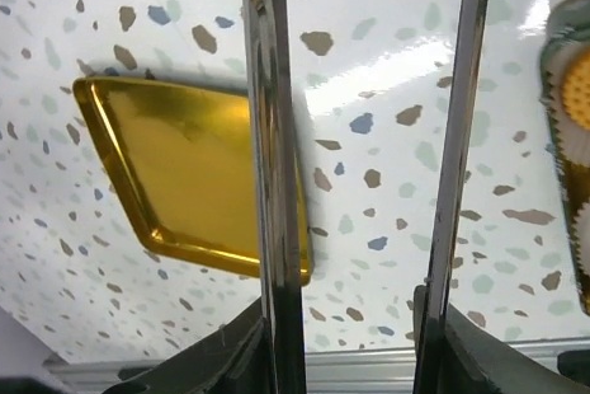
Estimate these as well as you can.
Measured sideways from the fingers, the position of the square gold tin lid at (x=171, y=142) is 5.6 in left.
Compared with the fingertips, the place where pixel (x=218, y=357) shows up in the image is lower.
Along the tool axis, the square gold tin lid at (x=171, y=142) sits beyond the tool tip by 8.6 in.
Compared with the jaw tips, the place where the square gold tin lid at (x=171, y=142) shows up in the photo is higher.
